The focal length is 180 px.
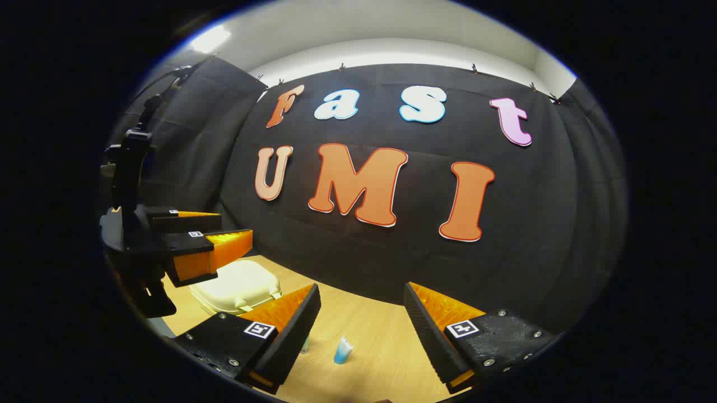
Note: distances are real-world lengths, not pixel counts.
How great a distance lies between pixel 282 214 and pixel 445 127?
795 mm

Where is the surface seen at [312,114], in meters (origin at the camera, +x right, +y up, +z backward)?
(-0.231, 0.510, -0.740)

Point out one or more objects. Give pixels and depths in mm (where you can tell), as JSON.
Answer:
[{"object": "cream suitcase", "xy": [238, 285], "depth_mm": 340}, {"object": "blue tube", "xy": [342, 351]}]

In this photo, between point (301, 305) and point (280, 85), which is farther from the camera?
point (280, 85)

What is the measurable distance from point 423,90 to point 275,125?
0.783 meters

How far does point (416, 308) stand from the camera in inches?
4.13

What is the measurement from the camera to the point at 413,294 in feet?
0.398

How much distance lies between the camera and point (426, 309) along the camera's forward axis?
0.095 meters

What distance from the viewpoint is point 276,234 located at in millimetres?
788

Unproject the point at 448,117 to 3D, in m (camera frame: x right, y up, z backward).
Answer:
(0.335, 0.383, -0.533)

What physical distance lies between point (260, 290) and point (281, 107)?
1.031m

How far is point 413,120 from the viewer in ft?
1.905

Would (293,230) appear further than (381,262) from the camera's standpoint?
Yes

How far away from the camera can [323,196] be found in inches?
27.11

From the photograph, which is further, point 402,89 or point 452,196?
point 402,89

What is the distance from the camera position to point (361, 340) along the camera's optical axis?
1.277ft

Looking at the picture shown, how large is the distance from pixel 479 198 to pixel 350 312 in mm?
643

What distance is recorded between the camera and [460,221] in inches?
20.98
